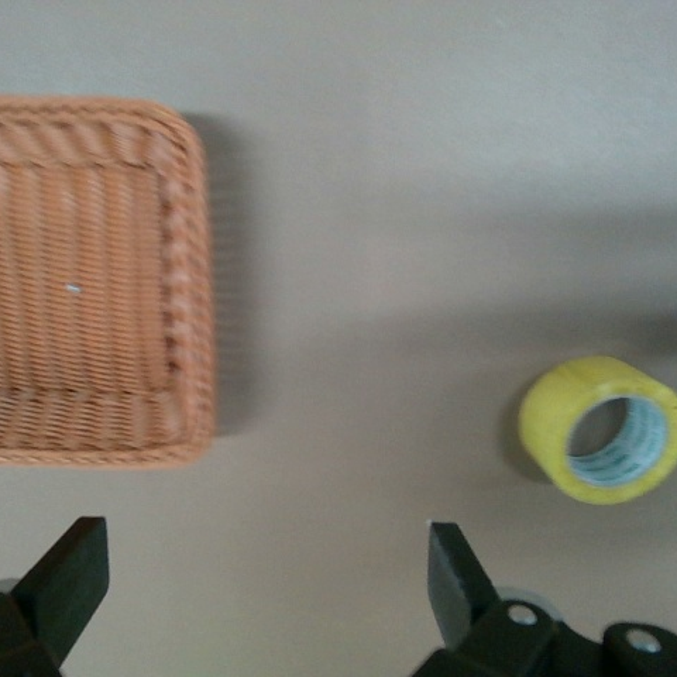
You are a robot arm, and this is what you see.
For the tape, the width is 4.8 inches.
